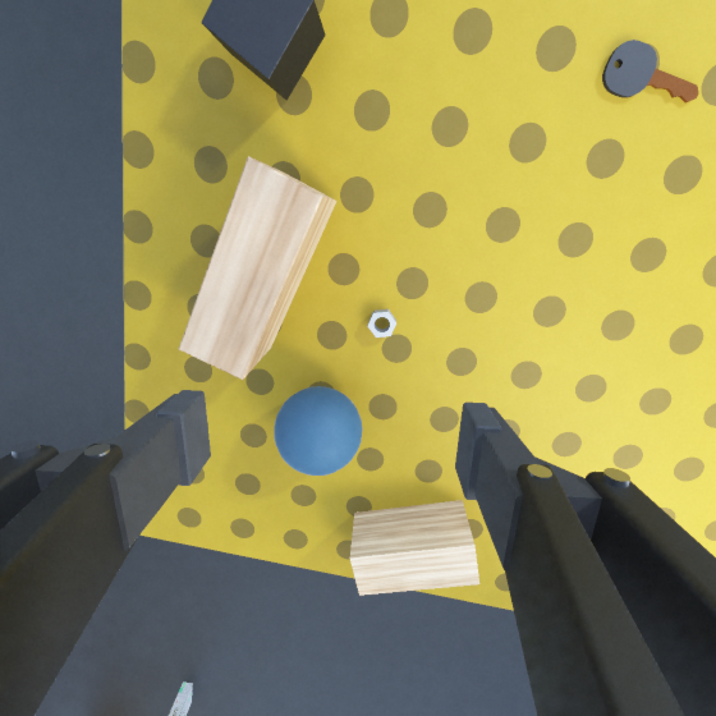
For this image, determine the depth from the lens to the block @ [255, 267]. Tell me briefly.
About 19.7 centimetres.
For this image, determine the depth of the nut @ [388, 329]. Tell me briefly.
About 25.6 centimetres.
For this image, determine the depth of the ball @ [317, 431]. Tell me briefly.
About 23.1 centimetres.
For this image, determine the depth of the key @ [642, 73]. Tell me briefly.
About 20.6 centimetres.
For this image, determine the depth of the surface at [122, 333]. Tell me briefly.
About 120.5 centimetres.
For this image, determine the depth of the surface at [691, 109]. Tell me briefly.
About 21.3 centimetres.
